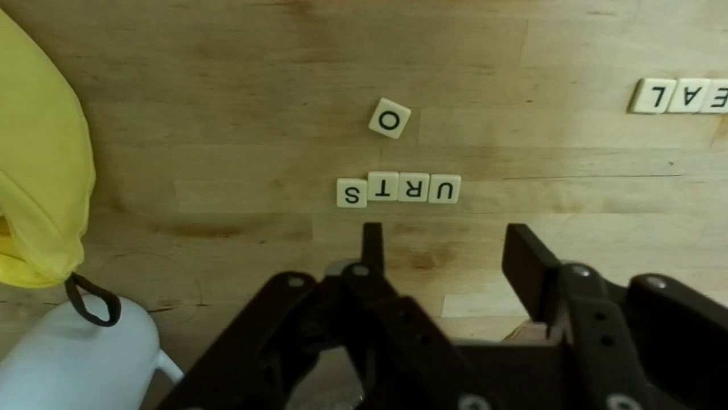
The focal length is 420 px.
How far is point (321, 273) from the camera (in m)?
0.292
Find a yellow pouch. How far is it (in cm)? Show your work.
Position in the image: (46, 157)
Opposite edges: (47, 57), (47, 286)
Size in pixels = 286 - 57 = 229 px
Physical size: about 11.6 cm
Distance = focal length * physical size / size in pixels = 420 * 11.6 / 229 = 21.3 cm
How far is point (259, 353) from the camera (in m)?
0.090
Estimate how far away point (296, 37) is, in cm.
21.2
